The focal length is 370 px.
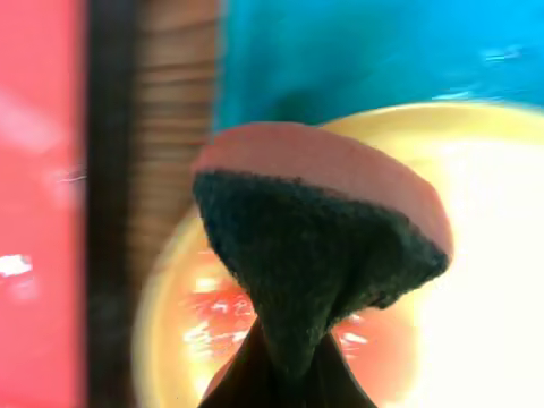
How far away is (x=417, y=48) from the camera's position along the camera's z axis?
0.387ft

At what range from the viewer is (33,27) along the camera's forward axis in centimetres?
14.3

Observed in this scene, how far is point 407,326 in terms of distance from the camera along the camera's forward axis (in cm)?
12.0

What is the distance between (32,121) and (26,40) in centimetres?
3.1

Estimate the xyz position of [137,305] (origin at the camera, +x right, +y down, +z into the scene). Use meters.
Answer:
(-0.061, 0.046, 0.169)

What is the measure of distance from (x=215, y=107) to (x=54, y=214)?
0.09 meters

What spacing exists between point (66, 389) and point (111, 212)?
0.337ft

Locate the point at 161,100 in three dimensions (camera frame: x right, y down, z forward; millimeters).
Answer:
(-42, -40, 144)

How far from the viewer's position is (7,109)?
0.15 m

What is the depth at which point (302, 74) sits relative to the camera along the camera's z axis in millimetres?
127

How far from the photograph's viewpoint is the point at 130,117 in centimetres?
14.7

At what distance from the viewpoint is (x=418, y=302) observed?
0.385ft

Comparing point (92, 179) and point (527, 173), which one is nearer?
point (527, 173)

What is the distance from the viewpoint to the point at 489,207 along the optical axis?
10.6cm

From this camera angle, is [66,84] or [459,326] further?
[66,84]

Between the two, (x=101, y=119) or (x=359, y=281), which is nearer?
(x=359, y=281)

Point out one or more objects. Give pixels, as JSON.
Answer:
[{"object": "sponge", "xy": [320, 249]}]

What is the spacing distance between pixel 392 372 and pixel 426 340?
0.02 metres
